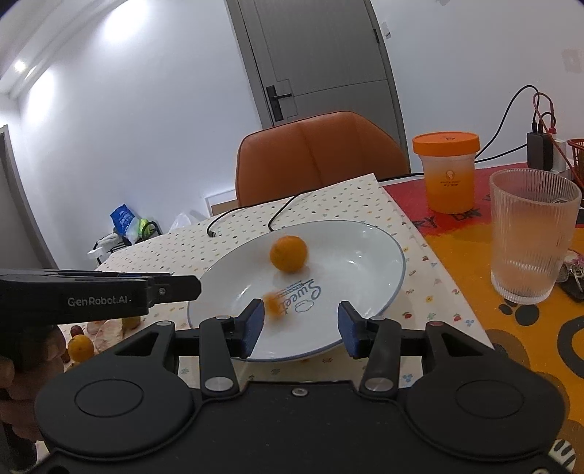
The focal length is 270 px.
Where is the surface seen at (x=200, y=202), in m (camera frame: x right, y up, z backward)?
(-0.703, 0.274, -1.829)

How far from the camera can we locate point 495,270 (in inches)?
7.84

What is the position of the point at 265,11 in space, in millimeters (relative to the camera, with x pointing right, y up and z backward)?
(-215, 1452, -1252)

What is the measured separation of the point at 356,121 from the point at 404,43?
2.873ft

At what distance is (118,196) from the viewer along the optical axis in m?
1.797

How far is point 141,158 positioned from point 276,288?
6.228 feet

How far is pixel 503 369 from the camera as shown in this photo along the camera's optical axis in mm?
52

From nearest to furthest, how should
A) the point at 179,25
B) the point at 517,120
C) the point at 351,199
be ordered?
the point at 351,199 < the point at 517,120 < the point at 179,25

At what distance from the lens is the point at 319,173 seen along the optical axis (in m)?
0.738

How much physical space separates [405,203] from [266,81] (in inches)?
57.26

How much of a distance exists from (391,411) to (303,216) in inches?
16.34

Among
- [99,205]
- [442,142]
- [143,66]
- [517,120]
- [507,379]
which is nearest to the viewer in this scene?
[507,379]

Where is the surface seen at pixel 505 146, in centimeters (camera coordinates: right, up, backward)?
(67.7, 31.3, -66.9)

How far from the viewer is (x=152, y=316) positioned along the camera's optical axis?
30.8 cm

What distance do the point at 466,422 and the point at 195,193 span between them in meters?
1.957

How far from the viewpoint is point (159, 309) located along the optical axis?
31.9cm

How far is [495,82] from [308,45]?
119.9cm

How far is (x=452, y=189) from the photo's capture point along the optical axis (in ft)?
1.082

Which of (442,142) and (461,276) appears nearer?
(461,276)

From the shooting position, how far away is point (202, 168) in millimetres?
1724

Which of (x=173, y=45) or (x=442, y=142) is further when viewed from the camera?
(x=173, y=45)

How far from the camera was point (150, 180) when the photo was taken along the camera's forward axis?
1752mm

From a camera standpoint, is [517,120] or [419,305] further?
[517,120]
